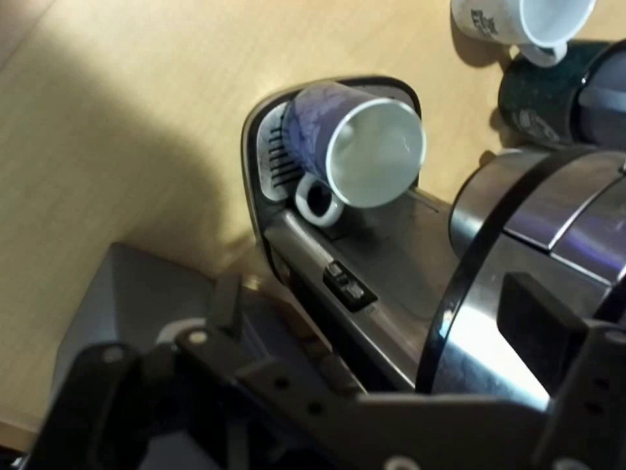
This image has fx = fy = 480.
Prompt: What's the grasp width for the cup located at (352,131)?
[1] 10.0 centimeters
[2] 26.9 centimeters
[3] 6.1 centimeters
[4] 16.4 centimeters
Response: 1

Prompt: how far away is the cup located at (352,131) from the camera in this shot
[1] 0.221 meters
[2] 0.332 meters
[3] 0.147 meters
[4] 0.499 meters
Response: 2

